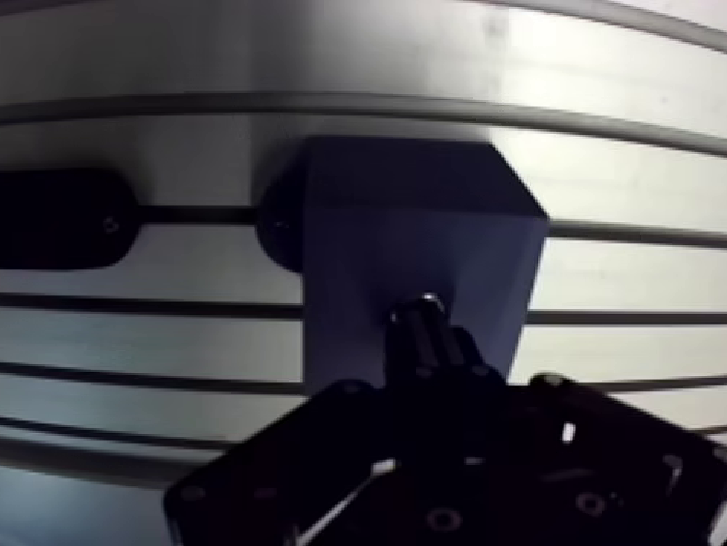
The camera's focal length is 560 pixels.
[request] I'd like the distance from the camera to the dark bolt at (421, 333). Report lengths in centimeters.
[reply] 16.0 cm.
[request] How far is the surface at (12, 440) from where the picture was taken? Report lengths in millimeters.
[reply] 310 mm.
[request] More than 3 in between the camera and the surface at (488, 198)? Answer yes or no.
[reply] Yes.
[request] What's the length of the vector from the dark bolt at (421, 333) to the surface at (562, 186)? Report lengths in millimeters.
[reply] 116 mm.
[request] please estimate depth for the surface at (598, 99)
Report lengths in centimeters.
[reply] 21.2 cm.
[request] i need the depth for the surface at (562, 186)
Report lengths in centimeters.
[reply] 23.3 cm.
